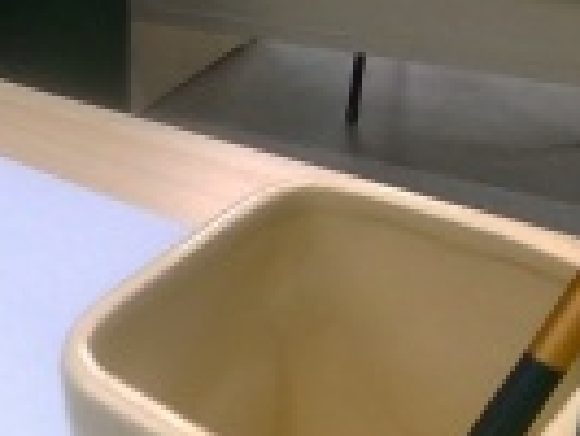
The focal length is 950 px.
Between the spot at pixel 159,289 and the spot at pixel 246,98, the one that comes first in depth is the spot at pixel 159,289.
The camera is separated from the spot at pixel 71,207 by 41.1 centimeters.
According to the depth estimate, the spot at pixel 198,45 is 204.4 centimeters from the camera.
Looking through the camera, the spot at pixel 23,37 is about 122.7 centimeters away.
